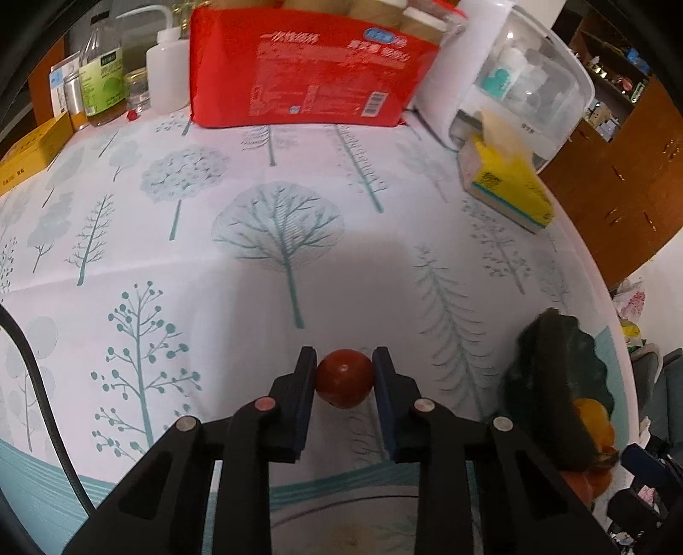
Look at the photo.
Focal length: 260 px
<question>Could you estimate how far the desk at (x=256, y=273) is from the camera in millimetres? No need to be exact.</question>
<answer>162 mm.</answer>
<question>distance the small red tomato at (x=344, y=378) and the spot at pixel (x=160, y=243)
(in millimetres) No need to be exact.</question>
<answer>155 mm.</answer>
<question>Estimate how far from the lens the small red tomato at (x=344, y=378) is. (in millimetres) No need to be exact.</question>
<answer>109 mm.</answer>
<question>How far is the spot at pixel (x=216, y=156) to the desk at (x=256, y=273) in millimetres? No need to be exact.</question>
<answer>143 mm.</answer>
<question>Check whether the distance from the camera to the spot at pixel (x=272, y=449) is below 160 mm.</question>
<answer>Yes.</answer>
<question>Let me know how far beyond the spot at pixel (x=160, y=243) the spot at pixel (x=395, y=229) sits along the viewing direction. (in millimetres) No need to be exact.</question>
<answer>60 mm.</answer>
<question>Estimate the real-world distance between the spot at pixel (x=265, y=103) and the spot at pixel (x=468, y=416). (in millimetres) No need to be exact.</question>
<answer>340 mm.</answer>
<question>Judging by depth only, is the spot at pixel (x=216, y=156) nearer to the viewer than the spot at pixel (x=468, y=416)?</question>
<answer>No.</answer>
